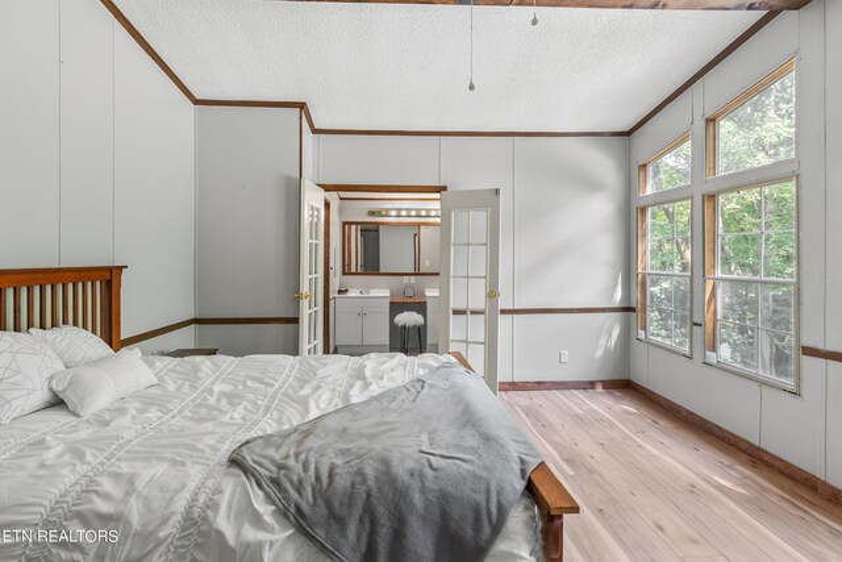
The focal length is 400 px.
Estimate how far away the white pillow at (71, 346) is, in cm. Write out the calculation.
Endpoints: (29, 330), (114, 352)
Actual size ≈ 39.4 cm
Apparent size = √((114 - 29)² + (352 - 330)²) = 88 px
Depth = focal length · actual size / apparent size = 400 · 39.4 / 88 = 179.1 cm
